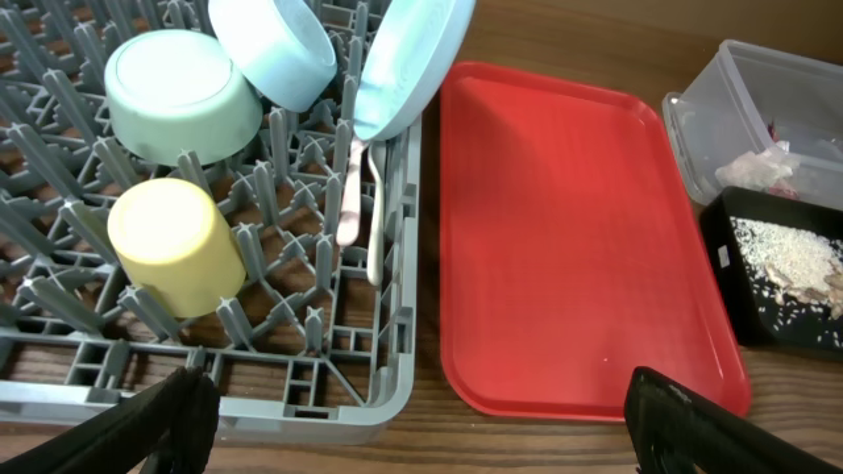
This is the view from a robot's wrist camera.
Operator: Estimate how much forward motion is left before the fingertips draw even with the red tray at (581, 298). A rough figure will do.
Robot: about 28 centimeters
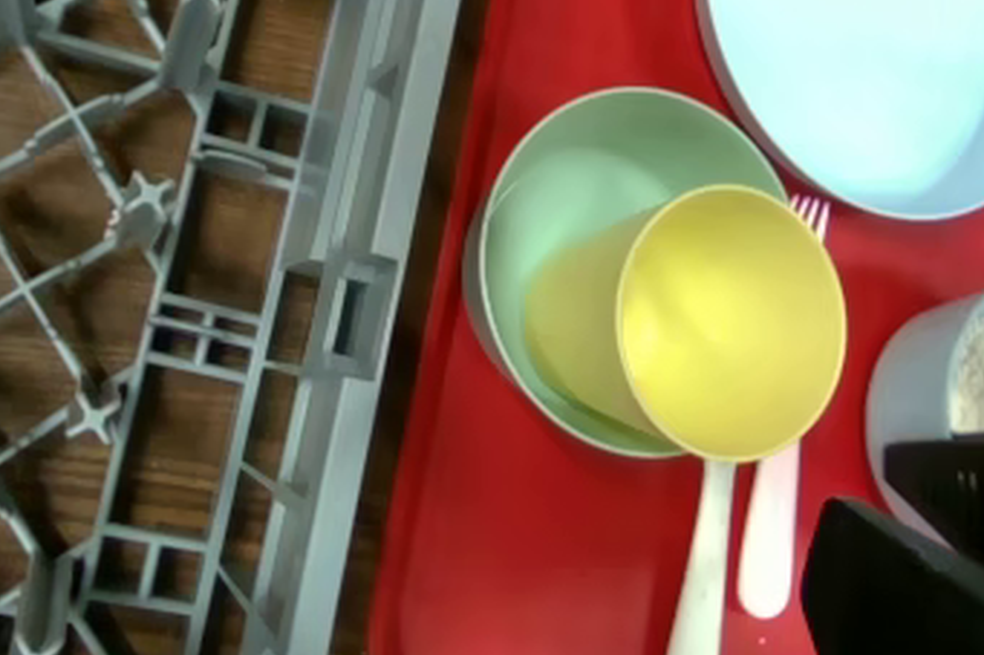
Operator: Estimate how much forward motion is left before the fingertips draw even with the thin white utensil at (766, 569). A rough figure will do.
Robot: about 18 centimeters
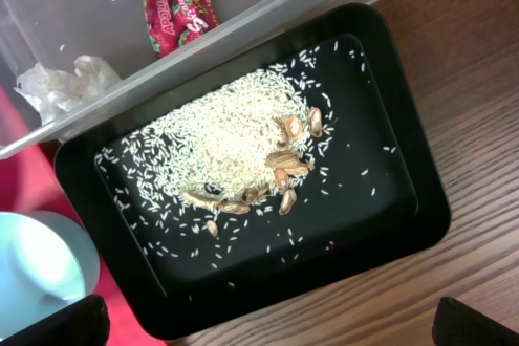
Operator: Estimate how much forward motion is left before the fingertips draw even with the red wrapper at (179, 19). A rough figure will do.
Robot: about 22 centimeters
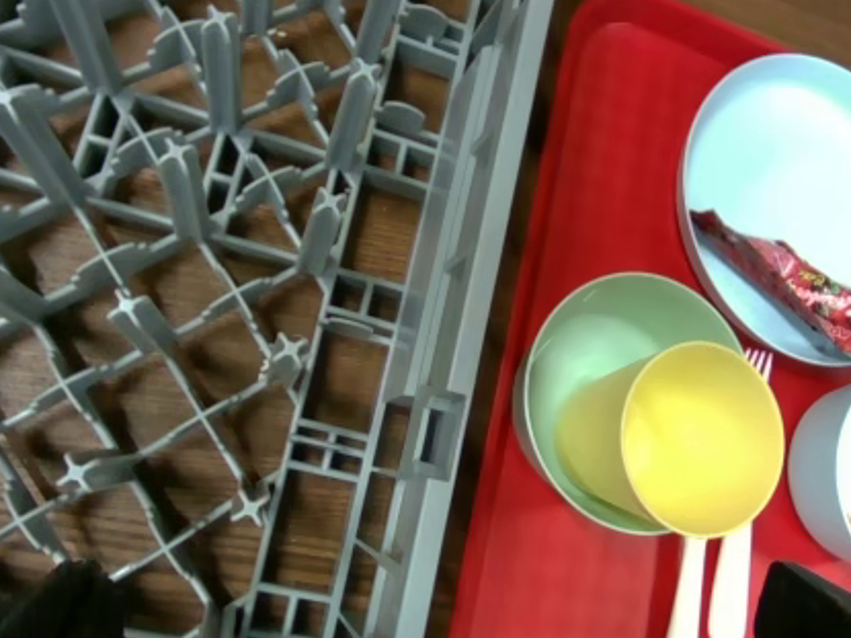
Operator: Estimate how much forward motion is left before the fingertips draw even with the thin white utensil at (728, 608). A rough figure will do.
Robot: about 18 centimeters
